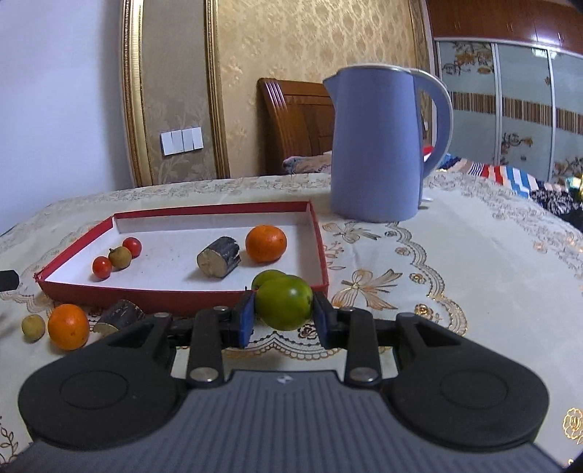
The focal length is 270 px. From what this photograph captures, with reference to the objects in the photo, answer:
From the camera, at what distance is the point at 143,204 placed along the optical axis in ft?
1.738

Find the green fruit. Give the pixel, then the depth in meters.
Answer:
(284, 302), 0.129 meters

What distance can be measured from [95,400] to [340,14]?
2.068 metres

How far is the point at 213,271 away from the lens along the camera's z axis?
26.7 cm

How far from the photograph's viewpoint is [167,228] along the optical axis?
38.7cm

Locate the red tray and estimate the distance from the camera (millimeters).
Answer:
(109, 296), 207 millimeters

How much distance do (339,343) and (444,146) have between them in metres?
0.402

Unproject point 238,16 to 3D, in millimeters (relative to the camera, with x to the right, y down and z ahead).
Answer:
(-220, -1039, 1000)

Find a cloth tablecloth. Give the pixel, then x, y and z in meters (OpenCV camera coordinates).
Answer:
(455, 254), at (0.207, 0.030, 0.280)

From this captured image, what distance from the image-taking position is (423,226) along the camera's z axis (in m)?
0.357

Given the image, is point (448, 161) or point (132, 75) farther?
point (448, 161)

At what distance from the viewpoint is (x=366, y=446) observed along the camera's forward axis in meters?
0.035

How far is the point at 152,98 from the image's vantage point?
2.838 feet

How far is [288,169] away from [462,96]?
2988 millimetres

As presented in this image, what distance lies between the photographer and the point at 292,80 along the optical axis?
1.317 m

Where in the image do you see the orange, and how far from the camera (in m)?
(266,243), 0.281 m

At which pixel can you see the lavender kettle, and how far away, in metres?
[375,145], 0.354 metres

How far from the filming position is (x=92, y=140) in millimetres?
826

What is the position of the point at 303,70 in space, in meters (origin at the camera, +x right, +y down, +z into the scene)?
(0.112, -0.907, 1.349)

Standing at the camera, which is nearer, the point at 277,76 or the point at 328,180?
the point at 328,180

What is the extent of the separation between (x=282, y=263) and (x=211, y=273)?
0.076 meters

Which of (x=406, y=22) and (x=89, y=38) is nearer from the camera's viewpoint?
(x=89, y=38)
